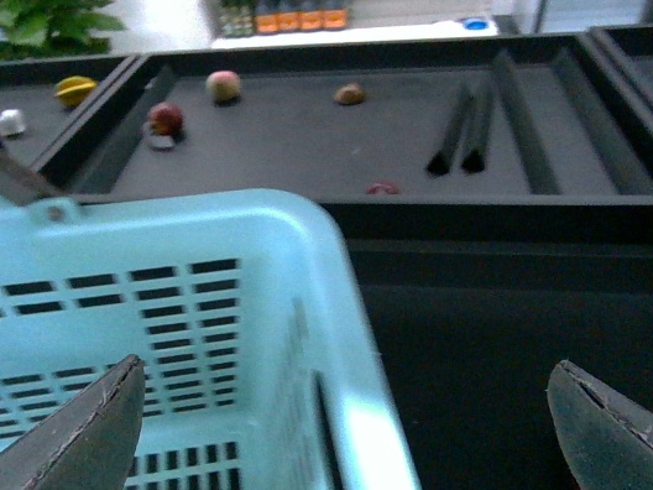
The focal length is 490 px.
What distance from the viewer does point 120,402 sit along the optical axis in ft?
0.273

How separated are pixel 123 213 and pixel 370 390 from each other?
0.138m

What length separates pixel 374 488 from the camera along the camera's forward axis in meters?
0.148

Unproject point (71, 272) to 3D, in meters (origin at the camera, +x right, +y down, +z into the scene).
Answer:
(-0.122, 0.013, 0.230)

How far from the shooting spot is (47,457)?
0.067 metres

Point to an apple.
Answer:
(166, 118)

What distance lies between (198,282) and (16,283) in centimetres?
8.6

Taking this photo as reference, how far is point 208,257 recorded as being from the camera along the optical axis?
24.3 centimetres

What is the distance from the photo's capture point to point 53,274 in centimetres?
22.8

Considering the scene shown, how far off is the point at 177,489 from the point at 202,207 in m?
0.225

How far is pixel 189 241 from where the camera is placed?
234mm

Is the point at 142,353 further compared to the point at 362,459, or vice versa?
the point at 142,353

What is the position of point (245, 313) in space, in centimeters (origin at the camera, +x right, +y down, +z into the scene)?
(-4.5, 3.9, 27.3)

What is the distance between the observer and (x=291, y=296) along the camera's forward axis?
23.7 cm

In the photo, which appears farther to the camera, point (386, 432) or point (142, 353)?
point (142, 353)

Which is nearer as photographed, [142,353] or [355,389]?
[355,389]

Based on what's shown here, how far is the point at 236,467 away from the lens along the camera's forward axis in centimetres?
34.2

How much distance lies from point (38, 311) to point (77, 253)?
55mm
